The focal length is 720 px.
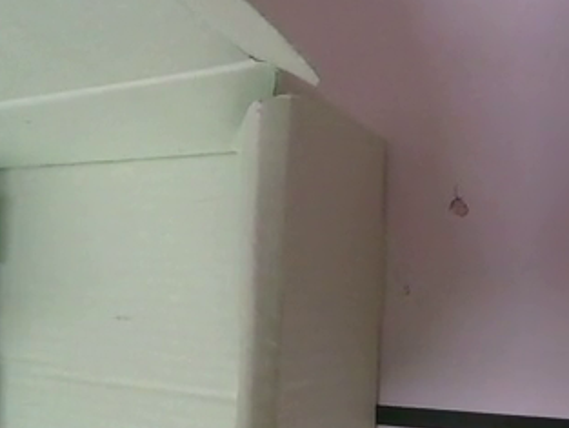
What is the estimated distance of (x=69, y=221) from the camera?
0.20 metres

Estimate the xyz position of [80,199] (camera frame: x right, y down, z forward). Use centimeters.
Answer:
(-5.3, -0.4, 19.4)

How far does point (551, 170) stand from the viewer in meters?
0.13

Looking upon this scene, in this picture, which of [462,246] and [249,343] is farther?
[462,246]

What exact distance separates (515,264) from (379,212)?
2.9cm

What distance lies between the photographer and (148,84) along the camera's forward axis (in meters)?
0.13

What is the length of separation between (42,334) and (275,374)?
4.25 inches

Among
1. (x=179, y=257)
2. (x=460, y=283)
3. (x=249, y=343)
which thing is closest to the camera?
(x=249, y=343)

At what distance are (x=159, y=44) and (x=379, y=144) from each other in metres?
0.05

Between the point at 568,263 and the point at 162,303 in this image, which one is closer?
the point at 568,263

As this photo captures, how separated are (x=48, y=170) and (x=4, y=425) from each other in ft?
0.23

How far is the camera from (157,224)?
17.9 centimetres

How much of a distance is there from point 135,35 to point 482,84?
6.7 cm

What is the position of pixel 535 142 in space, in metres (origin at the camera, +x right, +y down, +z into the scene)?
(0.047, -0.013, 0.133)

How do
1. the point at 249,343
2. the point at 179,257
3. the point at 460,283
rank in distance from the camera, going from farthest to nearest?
the point at 179,257
the point at 460,283
the point at 249,343

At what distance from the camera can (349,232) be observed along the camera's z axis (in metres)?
0.14

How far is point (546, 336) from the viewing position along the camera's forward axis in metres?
0.13

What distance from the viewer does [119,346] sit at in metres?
0.18

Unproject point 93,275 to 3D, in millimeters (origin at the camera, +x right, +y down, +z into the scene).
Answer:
(-49, 16, 190)

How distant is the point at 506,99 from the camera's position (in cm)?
13.7

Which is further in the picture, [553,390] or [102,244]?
[102,244]

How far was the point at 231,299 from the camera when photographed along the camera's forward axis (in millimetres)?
166
